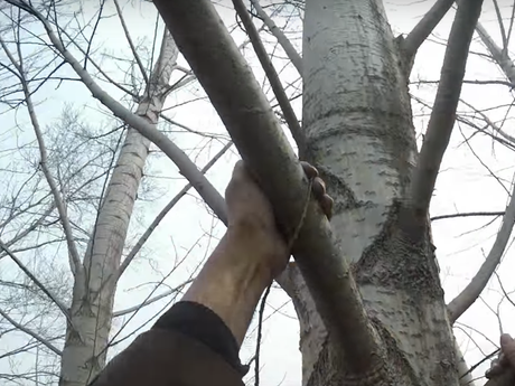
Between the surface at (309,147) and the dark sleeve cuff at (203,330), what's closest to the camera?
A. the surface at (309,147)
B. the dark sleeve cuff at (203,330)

B. the dark sleeve cuff at (203,330)

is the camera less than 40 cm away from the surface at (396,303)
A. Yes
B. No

B. No

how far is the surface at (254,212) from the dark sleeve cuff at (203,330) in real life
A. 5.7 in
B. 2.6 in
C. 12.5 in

A. 5.7 in

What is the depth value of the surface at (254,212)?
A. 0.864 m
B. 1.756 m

A. 0.864 m

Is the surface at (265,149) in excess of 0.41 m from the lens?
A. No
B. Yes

B. Yes

